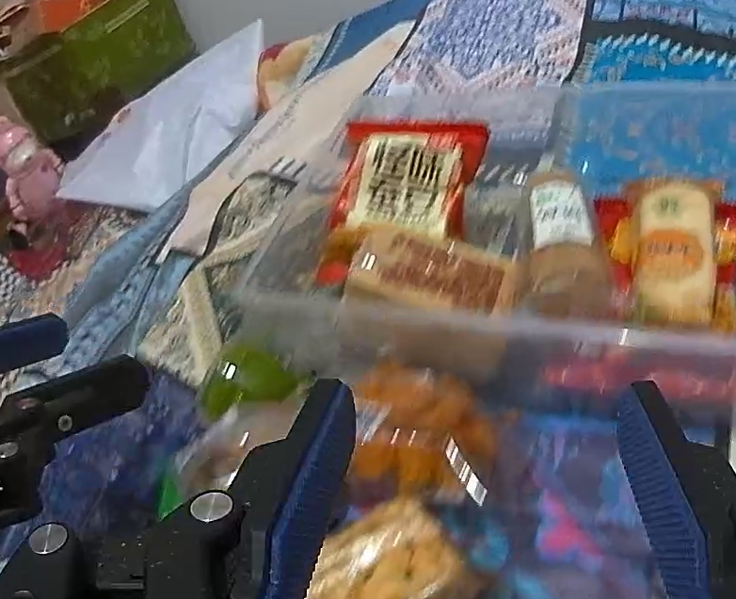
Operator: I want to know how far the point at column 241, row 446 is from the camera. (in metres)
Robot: 0.229 metres
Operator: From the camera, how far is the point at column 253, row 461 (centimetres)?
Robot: 9.5 centimetres
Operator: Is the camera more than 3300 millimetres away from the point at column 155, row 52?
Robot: no
